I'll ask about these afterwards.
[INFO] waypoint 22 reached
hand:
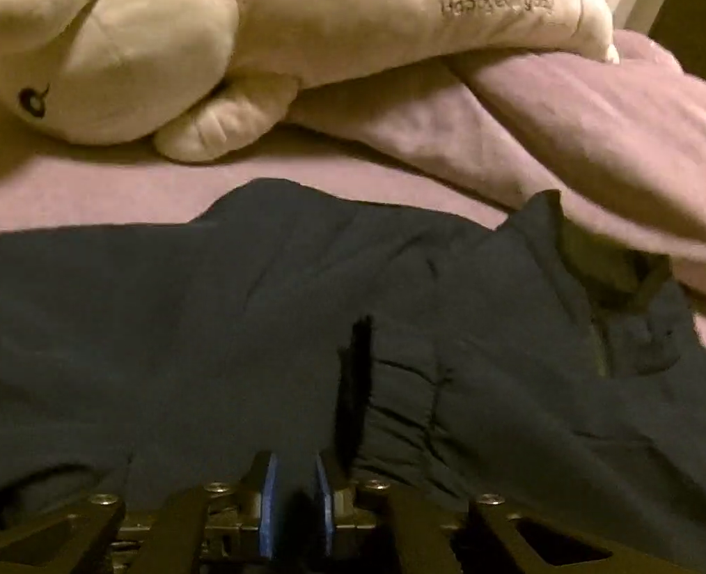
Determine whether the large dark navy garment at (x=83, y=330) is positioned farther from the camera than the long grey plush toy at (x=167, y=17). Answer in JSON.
{"answer": false}
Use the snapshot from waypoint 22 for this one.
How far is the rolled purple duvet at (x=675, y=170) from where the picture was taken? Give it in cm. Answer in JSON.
{"answer_cm": 40.8}
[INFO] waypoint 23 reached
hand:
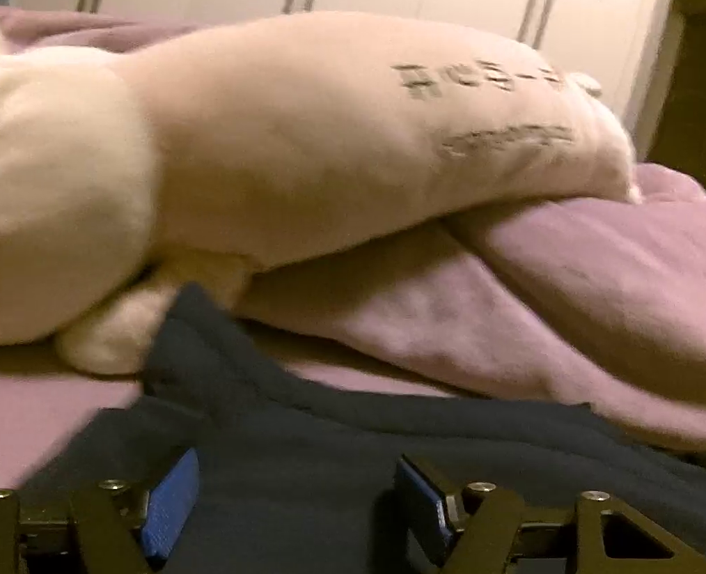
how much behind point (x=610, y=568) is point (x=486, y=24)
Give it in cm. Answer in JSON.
{"answer_cm": 155.9}
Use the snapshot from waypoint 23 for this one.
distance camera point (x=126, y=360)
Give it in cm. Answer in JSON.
{"answer_cm": 19.8}
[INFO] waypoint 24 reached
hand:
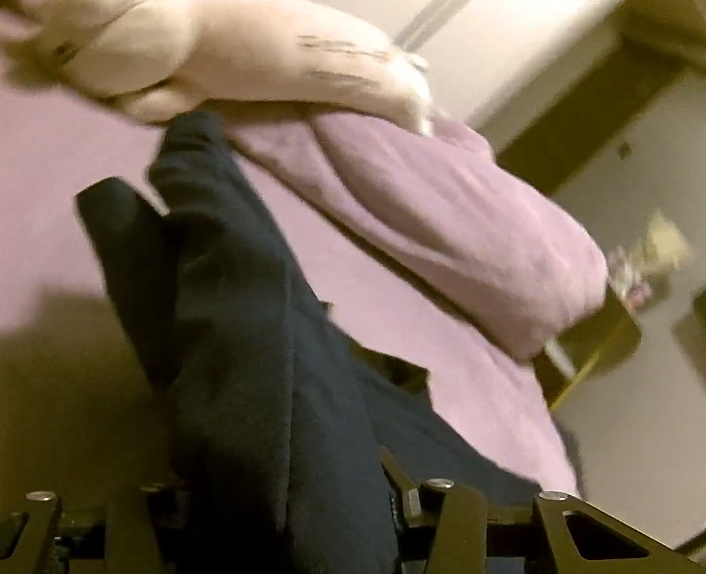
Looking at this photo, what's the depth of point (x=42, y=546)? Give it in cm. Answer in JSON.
{"answer_cm": 6.5}
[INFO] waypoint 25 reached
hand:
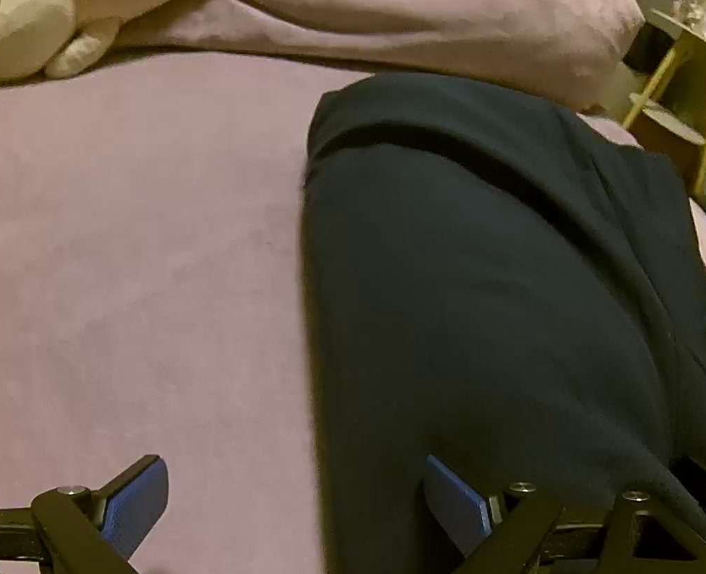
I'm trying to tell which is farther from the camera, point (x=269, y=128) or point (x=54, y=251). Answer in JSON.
{"answer": "point (x=269, y=128)"}
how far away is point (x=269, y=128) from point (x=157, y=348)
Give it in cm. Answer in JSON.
{"answer_cm": 27.8}
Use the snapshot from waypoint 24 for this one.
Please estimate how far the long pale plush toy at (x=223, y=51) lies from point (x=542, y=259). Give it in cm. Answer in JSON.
{"answer_cm": 58.0}
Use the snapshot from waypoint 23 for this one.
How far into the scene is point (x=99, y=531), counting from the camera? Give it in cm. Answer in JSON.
{"answer_cm": 7.4}
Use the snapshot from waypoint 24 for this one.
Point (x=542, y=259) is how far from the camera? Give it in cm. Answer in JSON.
{"answer_cm": 82.9}
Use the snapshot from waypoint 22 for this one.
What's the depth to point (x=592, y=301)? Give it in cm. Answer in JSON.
{"answer_cm": 35.3}
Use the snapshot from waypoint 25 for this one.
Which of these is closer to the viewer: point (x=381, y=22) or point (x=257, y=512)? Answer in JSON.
{"answer": "point (x=257, y=512)"}
